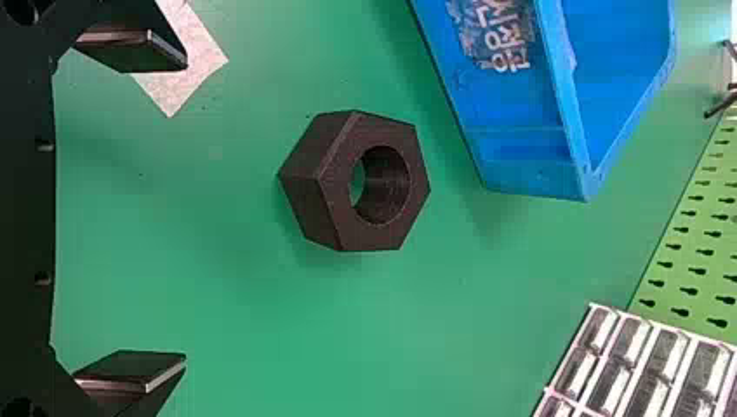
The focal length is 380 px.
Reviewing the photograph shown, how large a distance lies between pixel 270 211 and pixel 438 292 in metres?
0.193

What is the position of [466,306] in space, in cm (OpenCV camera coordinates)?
(10.1, 10.0, 39.4)

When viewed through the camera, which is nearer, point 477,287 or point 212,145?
point 212,145

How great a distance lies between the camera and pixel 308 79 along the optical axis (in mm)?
248

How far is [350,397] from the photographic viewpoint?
308 mm

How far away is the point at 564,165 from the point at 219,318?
272 millimetres

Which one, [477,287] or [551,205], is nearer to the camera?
[477,287]

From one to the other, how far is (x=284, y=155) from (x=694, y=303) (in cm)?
79.1

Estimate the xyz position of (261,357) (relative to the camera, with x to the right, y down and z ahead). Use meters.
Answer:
(-0.074, 0.099, 0.253)

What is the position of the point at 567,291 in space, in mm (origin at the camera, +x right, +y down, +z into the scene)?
(287, 115, 543)

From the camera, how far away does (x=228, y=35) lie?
0.703 ft

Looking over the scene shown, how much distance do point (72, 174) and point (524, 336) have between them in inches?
19.33

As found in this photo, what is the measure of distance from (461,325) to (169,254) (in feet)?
0.962

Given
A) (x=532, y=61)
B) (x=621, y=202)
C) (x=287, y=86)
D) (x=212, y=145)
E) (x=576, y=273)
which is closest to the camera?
(x=212, y=145)

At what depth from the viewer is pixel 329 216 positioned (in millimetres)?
217

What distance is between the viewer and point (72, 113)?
0.574 ft

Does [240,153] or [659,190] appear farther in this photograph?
[659,190]

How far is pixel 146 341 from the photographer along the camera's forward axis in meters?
0.208

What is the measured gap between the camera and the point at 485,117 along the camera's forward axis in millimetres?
330

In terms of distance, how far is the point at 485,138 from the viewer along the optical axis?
0.334 metres

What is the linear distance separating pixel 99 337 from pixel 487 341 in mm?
373

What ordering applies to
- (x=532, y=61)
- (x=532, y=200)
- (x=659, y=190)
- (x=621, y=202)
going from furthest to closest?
(x=659, y=190)
(x=621, y=202)
(x=532, y=200)
(x=532, y=61)

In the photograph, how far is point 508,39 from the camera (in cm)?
26.7
